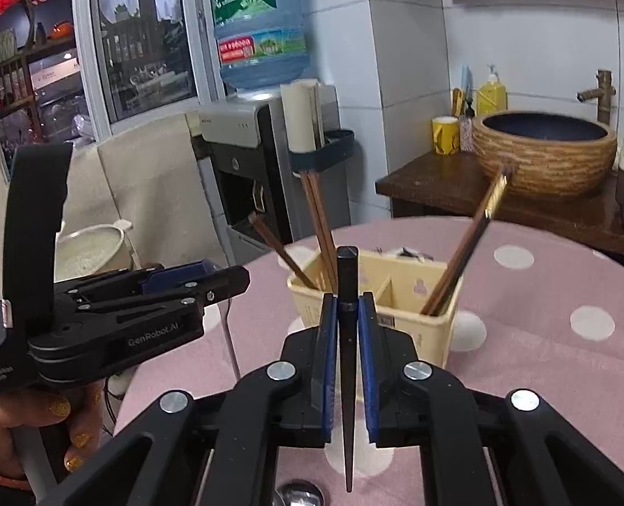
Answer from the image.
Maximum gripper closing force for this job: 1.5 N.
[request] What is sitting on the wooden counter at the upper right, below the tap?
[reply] It's a round basin with a brown, textured outside and a dark inside.
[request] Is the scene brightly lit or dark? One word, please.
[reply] Bright
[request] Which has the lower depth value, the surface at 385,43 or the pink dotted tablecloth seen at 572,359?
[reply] The pink dotted tablecloth seen at 572,359.
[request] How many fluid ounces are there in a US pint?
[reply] 16 US fluid ounces
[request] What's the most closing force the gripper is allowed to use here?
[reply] 1.5 N
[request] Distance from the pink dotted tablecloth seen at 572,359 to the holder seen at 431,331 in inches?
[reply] Around 9.5 in.
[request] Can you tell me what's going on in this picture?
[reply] A gripper holds a dark chopstick-like stick upright over a pink dotted tablecloth, with a cream container of sticks behind it and another hand-held gripper on the left.
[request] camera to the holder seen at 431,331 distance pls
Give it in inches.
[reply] Around 9.5 in.
